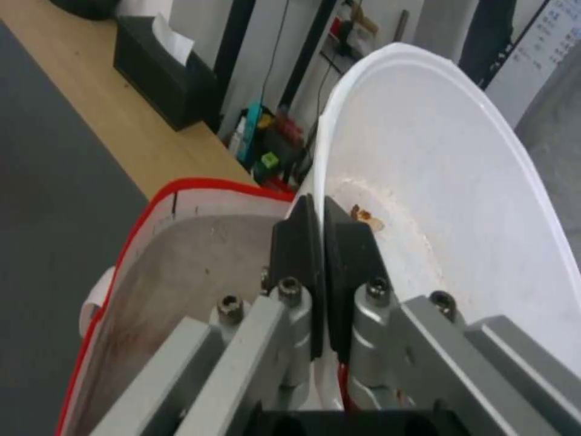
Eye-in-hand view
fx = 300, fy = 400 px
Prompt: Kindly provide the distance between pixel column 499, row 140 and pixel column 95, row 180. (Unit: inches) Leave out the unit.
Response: 22.7

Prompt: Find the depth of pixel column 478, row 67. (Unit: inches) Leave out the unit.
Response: 50.5

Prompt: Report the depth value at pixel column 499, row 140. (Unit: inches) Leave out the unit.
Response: 8.1

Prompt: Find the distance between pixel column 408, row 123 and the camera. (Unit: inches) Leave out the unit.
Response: 8.2

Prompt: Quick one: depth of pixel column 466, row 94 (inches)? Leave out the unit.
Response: 7.8

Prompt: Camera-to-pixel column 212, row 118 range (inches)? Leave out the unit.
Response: 32.5

